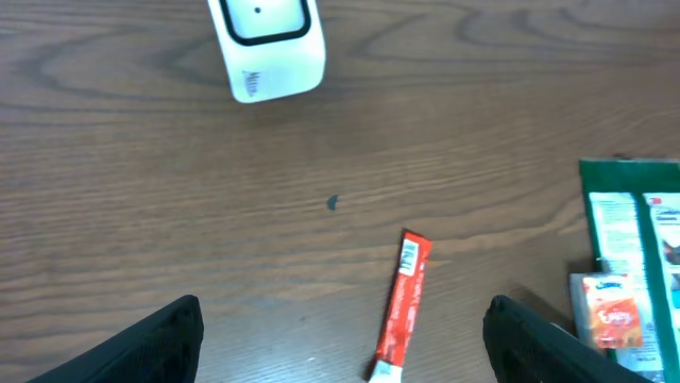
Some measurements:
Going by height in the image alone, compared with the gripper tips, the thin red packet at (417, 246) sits higher.
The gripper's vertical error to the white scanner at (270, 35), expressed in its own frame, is 2.5 in up.
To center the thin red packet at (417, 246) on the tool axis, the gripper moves 2.9 in to the right and 5.1 in down.
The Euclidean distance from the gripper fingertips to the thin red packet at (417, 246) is 10.3 in.
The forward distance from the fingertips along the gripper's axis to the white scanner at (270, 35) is 9.8 in.
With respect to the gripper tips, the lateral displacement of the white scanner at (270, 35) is 2.4 in to the left.
